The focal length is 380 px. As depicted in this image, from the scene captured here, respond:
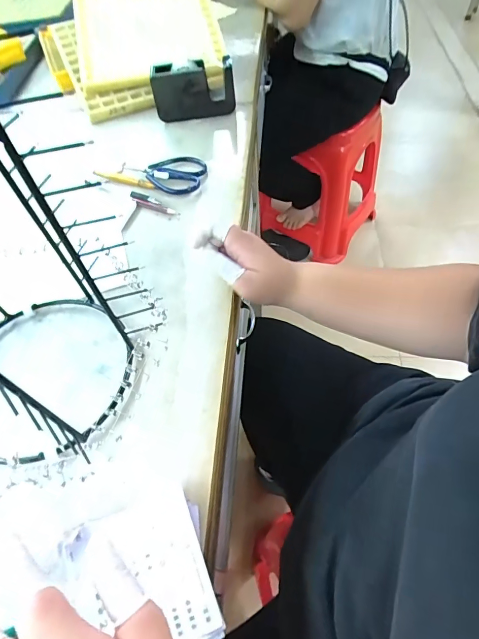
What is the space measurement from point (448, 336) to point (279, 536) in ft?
1.500

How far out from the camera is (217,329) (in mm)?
392

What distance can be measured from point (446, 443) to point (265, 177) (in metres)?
1.201

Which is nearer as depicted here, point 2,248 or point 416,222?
point 2,248

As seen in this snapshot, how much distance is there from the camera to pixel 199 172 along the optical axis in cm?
54.9

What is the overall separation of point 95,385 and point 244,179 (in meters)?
0.342

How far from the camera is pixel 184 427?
13.73 inches

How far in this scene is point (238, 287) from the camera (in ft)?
1.277

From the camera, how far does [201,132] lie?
62.9cm

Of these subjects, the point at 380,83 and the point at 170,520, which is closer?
the point at 170,520

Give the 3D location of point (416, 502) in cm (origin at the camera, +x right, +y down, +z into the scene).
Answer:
(11.0, 11.4, 24.0)

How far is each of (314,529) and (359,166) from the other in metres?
1.464

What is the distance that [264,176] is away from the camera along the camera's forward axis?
1304mm

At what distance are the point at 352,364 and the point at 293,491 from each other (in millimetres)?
222

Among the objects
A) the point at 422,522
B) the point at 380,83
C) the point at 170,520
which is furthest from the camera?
the point at 380,83

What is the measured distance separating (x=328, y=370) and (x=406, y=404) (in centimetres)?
14.3

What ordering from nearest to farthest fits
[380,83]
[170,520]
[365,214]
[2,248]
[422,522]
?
1. [422,522]
2. [170,520]
3. [2,248]
4. [380,83]
5. [365,214]

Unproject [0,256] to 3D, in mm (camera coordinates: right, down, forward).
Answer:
(-249, -65, 401)

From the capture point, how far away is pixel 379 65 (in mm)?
967

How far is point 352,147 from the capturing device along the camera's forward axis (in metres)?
1.160

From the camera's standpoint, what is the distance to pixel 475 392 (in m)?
0.255

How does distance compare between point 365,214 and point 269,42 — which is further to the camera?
point 365,214

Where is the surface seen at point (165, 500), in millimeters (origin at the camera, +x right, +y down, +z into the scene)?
(-60, 145, 309)
